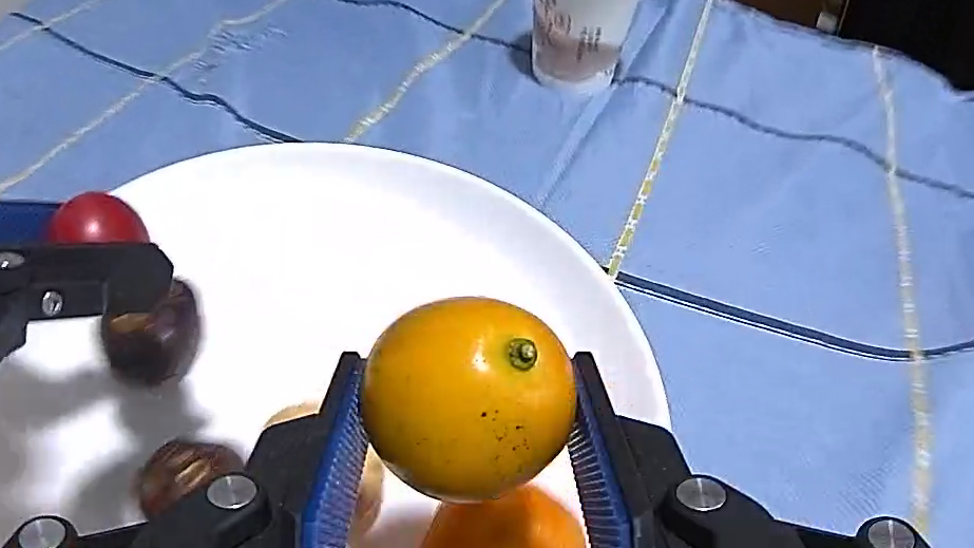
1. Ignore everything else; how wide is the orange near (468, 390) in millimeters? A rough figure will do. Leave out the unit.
34
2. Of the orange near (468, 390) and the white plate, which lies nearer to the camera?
orange
